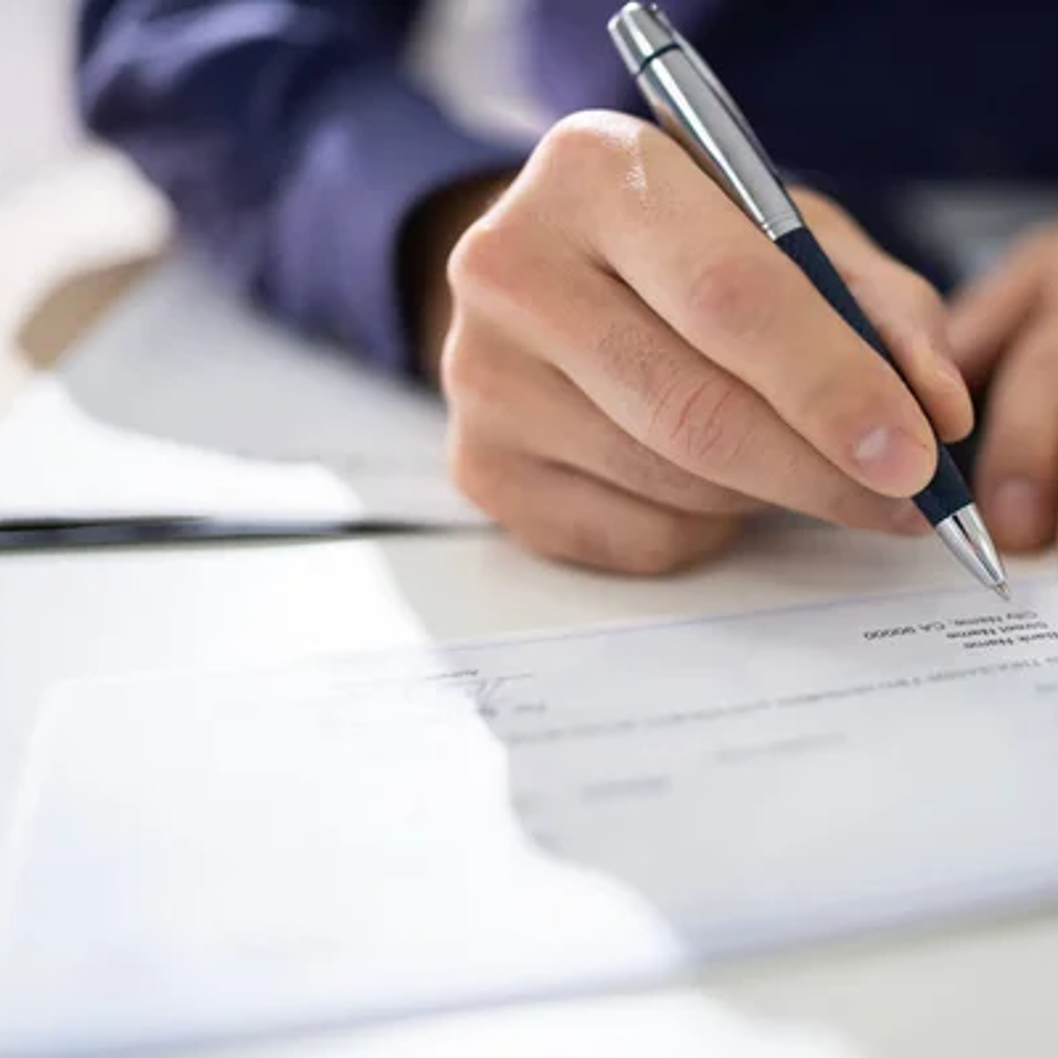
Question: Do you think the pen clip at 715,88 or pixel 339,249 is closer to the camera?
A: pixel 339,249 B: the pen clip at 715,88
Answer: B: the pen clip at 715,88

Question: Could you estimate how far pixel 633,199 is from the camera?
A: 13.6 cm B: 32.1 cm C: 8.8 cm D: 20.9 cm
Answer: B: 32.1 cm

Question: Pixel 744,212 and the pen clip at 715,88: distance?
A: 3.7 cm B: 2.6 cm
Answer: B: 2.6 cm

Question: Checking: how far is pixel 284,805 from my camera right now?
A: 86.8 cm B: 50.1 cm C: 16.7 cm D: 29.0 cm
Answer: D: 29.0 cm

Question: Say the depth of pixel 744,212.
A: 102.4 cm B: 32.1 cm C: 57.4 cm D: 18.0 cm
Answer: B: 32.1 cm

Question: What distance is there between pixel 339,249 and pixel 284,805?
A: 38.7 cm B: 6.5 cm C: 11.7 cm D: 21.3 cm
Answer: D: 21.3 cm

